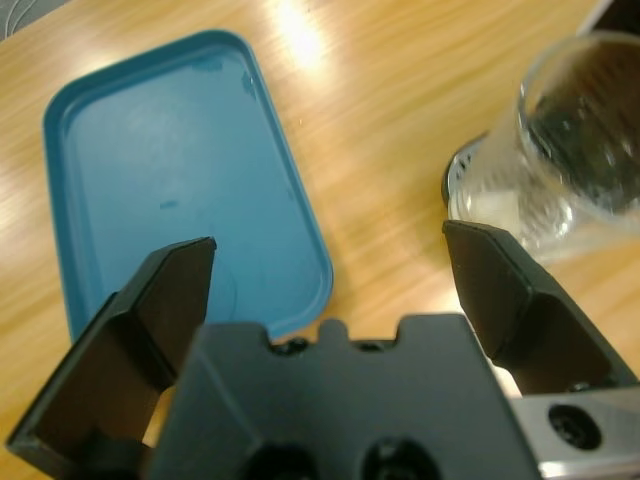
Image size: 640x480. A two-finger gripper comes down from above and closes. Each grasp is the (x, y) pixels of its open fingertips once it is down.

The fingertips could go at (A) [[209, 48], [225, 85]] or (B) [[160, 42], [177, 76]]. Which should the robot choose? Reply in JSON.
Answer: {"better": "B", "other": "too_narrow"}

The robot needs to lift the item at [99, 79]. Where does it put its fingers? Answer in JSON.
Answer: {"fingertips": [[245, 112], [291, 100]]}

